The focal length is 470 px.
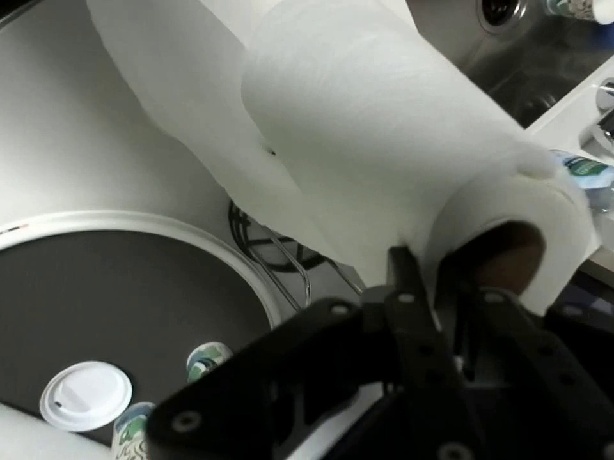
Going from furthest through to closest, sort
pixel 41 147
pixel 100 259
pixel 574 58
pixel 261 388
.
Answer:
pixel 574 58 > pixel 100 259 > pixel 41 147 > pixel 261 388

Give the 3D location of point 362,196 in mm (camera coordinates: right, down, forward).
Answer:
(21, -13, 174)

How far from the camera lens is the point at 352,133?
0.566ft

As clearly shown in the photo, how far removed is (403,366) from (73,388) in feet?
1.865

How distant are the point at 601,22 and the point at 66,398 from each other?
1.004m

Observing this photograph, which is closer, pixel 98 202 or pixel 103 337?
pixel 98 202

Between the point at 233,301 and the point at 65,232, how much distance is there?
0.206 m

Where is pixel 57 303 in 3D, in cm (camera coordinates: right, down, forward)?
(-26.4, 7.9, 51.7)

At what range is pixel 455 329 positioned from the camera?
5.34 inches

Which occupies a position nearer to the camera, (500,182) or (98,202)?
(500,182)

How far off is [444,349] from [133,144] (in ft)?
1.549

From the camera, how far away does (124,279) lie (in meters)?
0.535

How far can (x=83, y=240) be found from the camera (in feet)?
1.644

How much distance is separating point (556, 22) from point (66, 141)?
89.3 centimetres

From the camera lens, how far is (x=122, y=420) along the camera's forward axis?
579 millimetres

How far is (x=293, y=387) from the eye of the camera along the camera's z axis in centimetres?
10.0

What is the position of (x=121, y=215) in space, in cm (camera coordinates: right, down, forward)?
(-19.5, -1.5, 50.9)

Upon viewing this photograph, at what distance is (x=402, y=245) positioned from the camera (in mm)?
163

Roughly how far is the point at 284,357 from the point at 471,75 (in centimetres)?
89.5

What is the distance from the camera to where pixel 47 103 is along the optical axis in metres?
0.463

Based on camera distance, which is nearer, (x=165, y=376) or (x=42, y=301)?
(x=42, y=301)

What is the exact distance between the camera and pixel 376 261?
178 mm

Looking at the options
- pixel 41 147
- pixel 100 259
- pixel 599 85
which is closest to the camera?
pixel 41 147
